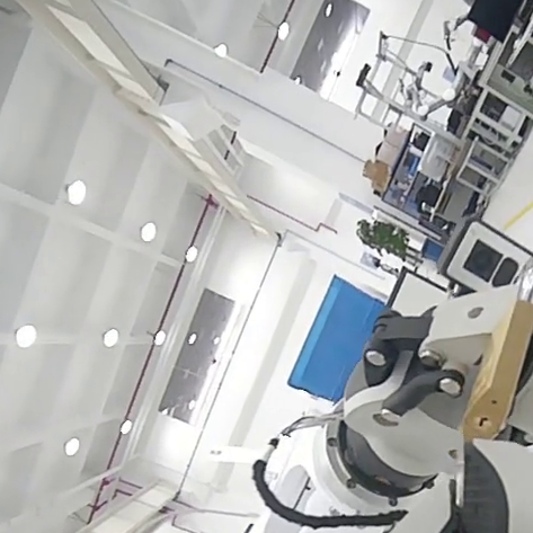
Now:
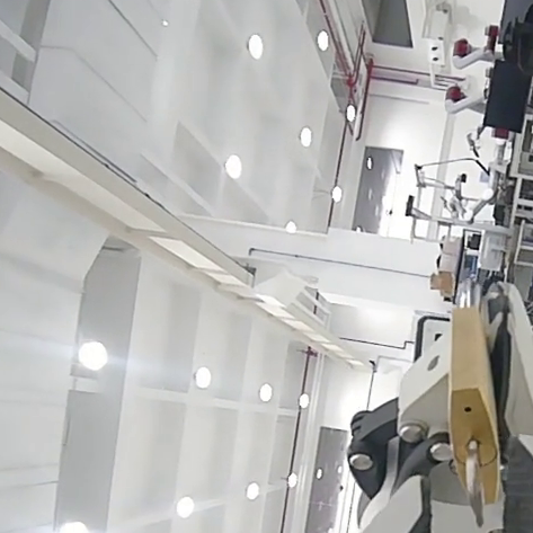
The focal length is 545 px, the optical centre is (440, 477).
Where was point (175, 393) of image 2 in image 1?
[38, 201]
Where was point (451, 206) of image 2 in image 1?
[407, 93]
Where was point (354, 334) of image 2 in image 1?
[265, 196]
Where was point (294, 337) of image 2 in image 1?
[195, 178]
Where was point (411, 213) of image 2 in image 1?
[362, 84]
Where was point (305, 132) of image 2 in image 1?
out of view
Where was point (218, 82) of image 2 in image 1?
out of view
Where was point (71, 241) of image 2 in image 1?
out of view
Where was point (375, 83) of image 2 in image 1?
out of view
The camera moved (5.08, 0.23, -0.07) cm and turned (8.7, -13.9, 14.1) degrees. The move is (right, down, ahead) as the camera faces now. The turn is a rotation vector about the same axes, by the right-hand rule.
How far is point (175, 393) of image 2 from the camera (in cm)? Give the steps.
Same point in image 1: (38, 201)
Lens distortion: too large to triangulate
Estimated depth ≈ 485.5 cm
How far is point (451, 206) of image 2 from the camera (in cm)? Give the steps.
Same point in image 1: (407, 93)
Lens distortion: too large to triangulate
Estimated depth ≈ 625.5 cm
